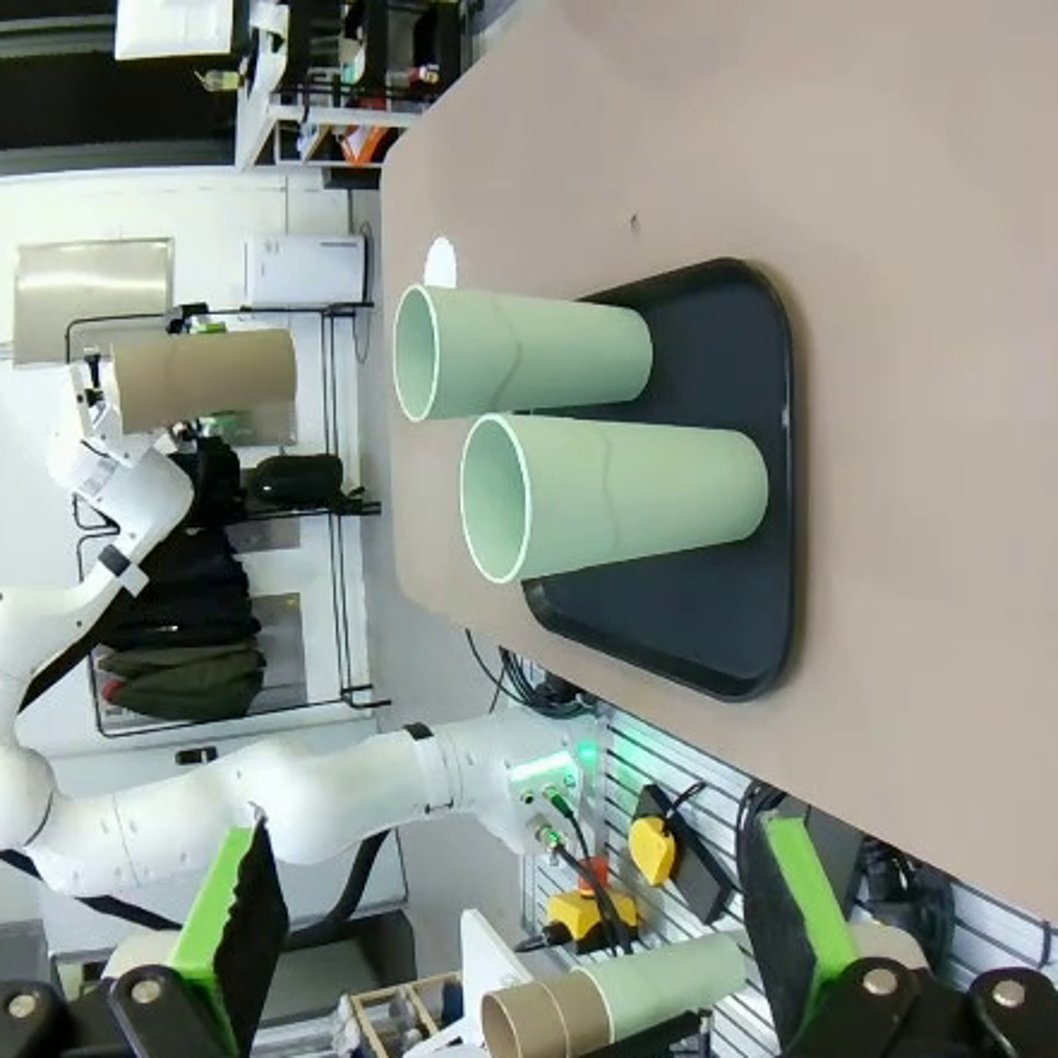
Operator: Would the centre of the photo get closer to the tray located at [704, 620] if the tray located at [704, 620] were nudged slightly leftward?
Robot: Yes.
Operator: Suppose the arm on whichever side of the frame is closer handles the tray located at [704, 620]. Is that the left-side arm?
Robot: No.
